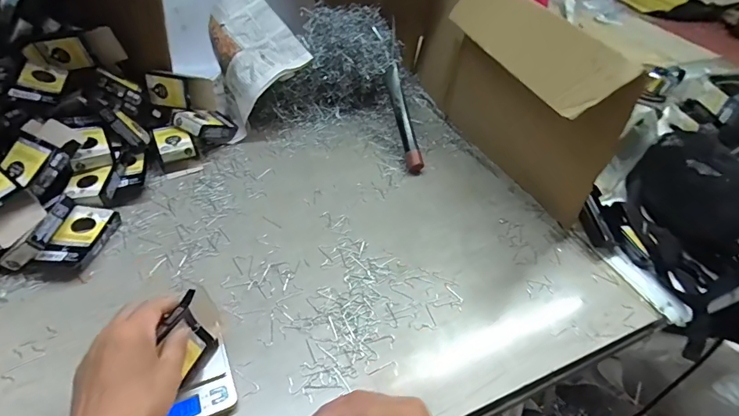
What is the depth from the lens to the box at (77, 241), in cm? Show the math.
Opposite edges: (34, 260), (119, 213)
Real size across the view ≈ 11.5 cm
Size in the image = √((119 - 34)² + (260 - 213)²) = 97 px
Focal length ≈ 410 px
Depth = focal length × real size / size in the image = 410 × 11.5 / 97 = 48.6 cm
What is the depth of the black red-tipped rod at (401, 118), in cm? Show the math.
Opposite edges: (390, 64), (417, 174)
Real size across the view ≈ 19.6 cm
Size in the image = √((417 - 390)² + (174 - 64)²) = 113 px
Depth = focal length × real size / size in the image = 410 × 19.6 / 113 = 71.1 cm
